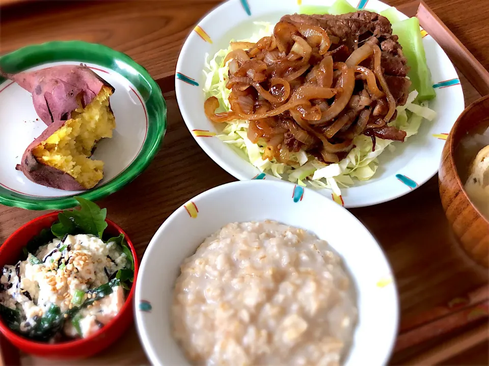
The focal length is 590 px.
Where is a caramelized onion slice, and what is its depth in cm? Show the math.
Location: (383, 83)
Edge pixels: (374, 45), (390, 120)
Size in pixels = √((390 - 374)² + (120 - 45)²) = 77 px
Physical size ≈ 5.2 cm
Distance = focal length · physical size / size in pixels = 590 · 5.2 / 77 = 39.8 cm
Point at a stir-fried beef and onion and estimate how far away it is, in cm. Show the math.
Location: (317, 84)
Edge pixels: (206, 107), (406, 66)
Size in pixels = √((406 - 206)² + (107 - 66)²) = 204 px
Physical size ≈ 14.2 cm
Distance = focal length · physical size / size in pixels = 590 · 14.2 / 204 = 41.1 cm
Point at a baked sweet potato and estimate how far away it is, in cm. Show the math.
Location: (71, 147)
Edge pixels: (39, 183), (112, 87)
Size in pixels = √((112 - 39)² + (183 - 87)²) = 121 px
Physical size ≈ 8.1 cm
Distance = focal length · physical size / size in pixels = 590 · 8.1 / 121 = 39.5 cm
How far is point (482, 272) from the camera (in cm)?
36.5
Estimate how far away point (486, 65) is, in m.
0.481
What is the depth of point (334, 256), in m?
0.353
